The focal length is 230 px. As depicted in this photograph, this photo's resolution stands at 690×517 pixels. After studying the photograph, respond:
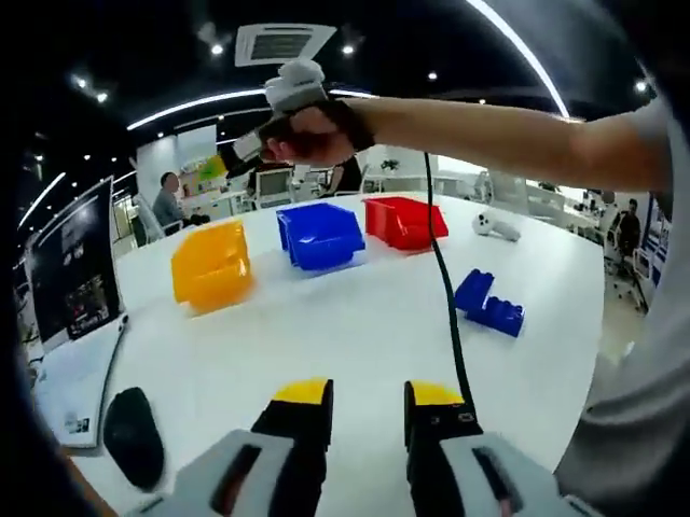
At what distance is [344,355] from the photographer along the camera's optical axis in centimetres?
19.5

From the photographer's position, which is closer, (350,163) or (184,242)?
(184,242)

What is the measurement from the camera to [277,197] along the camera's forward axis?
2.463 meters

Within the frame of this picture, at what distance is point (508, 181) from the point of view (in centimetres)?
135.8

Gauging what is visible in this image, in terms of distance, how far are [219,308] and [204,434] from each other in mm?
184

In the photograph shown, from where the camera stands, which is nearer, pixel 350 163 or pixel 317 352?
pixel 317 352

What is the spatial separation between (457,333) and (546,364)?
0.104 m

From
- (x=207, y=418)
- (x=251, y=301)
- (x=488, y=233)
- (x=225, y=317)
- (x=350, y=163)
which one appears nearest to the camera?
(x=207, y=418)

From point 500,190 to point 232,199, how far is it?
329.8cm

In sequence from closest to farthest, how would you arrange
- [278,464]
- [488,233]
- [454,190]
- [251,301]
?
[278,464]
[251,301]
[488,233]
[454,190]

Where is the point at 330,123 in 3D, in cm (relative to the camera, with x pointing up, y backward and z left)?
(16.0, -19.4, 3.2)

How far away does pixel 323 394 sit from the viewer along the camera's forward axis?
89 mm

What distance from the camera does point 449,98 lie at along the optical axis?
3.435 m

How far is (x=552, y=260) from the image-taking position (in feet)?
1.243

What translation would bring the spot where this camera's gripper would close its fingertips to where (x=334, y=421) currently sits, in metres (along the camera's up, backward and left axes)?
(-0.051, -0.012, 0.016)

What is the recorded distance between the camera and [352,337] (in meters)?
0.216

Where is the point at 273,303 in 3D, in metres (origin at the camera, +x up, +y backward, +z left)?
(-0.032, -0.273, 0.112)

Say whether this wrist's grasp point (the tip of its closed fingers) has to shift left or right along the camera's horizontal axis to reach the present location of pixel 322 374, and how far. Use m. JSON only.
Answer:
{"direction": "left", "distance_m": 0.029}

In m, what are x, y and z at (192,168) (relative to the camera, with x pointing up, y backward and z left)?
(1.790, -2.626, 2.761)

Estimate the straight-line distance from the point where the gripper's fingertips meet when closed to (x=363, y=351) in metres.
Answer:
0.078

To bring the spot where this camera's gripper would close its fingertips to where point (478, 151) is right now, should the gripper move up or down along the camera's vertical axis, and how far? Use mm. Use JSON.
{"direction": "up", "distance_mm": 175}

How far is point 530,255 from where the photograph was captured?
39.6cm

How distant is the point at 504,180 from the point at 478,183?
2890 millimetres

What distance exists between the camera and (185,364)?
0.556ft

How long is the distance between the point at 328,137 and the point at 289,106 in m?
0.063

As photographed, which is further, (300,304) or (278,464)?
(300,304)

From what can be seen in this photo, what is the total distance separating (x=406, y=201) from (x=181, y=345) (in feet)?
1.669
